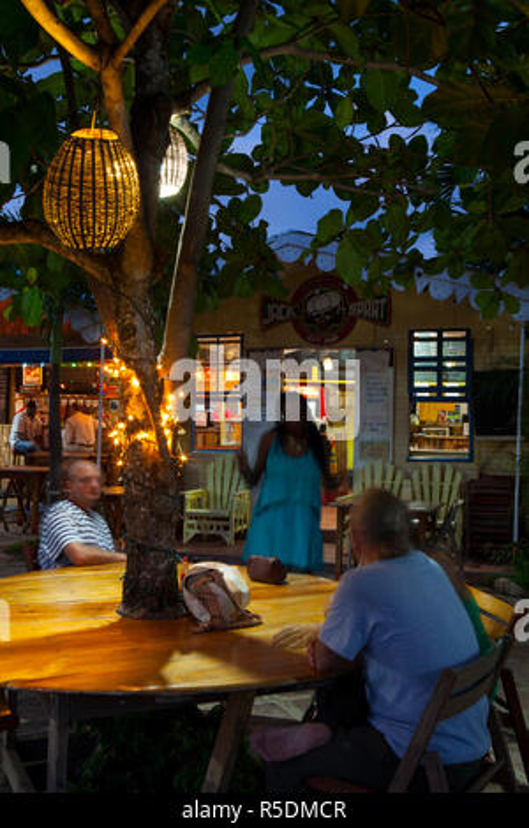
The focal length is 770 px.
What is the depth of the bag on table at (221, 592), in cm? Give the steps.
Edge pixels: (183, 575), (261, 622)
Actual size: about 35.6 cm
Size in the image = sqrt((261 - 183)^2 + (622 - 575)^2) = 91 px
Depth = focal length * actual size / size in the image = 770 * 35.6 / 91 = 301.2 cm
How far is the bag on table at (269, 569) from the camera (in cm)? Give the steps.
Edge pixels: (246, 568), (287, 573)
Actual size: about 20.2 cm
Size in the image = sqrt((287 - 246)^2 + (573 - 568)^2) = 41 px
Depth = focal length * actual size / size in the image = 770 * 20.2 / 41 = 379.4 cm
